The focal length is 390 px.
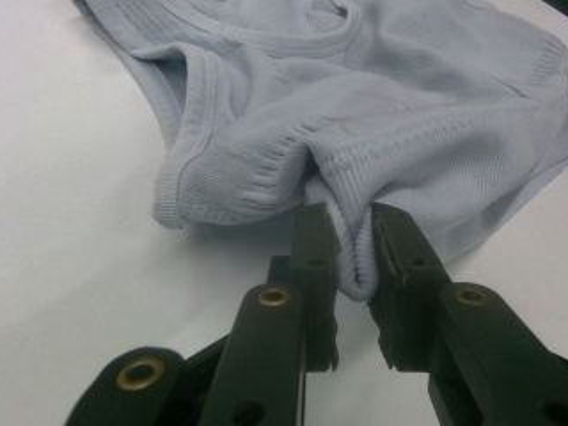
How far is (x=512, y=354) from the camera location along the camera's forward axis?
5.5 centimetres

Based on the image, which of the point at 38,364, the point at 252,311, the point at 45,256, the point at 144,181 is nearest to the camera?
the point at 252,311

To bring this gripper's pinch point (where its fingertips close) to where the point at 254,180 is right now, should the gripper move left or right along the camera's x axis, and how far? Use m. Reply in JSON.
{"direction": "left", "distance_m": 0.027}

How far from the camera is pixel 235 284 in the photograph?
17.3 centimetres

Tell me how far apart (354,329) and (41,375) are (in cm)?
12.2

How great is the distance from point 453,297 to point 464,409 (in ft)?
0.062

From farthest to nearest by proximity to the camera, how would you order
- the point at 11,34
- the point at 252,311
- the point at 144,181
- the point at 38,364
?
the point at 11,34
the point at 144,181
the point at 38,364
the point at 252,311

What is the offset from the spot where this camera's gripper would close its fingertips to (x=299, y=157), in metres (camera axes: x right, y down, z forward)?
(-0.013, -0.024, 0.003)

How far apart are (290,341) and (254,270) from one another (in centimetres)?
11.8

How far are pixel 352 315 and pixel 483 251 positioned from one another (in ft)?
0.297

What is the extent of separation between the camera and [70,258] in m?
0.167

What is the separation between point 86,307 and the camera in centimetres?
15.7

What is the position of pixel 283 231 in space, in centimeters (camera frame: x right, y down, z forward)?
(0.0, 0.9, 19.1)

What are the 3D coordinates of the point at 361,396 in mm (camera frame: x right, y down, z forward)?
(32, 76, 157)

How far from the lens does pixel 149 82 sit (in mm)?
223

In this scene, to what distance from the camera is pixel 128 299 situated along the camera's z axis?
162mm

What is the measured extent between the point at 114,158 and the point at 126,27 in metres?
0.088

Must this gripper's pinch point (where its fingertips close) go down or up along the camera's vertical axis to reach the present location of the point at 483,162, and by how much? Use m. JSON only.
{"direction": "up", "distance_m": 0.028}

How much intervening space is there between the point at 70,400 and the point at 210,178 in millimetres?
94

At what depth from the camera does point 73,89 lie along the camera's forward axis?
215 mm

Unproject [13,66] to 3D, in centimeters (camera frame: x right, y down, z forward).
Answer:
(-14.4, -7.8, 21.5)

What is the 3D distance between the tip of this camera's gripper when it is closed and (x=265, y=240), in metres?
0.079

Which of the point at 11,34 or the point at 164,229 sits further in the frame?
the point at 11,34

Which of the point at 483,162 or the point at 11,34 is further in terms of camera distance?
the point at 11,34

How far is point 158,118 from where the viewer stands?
21.4cm

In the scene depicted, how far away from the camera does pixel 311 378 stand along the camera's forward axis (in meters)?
0.158

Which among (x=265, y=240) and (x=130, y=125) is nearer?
(x=265, y=240)
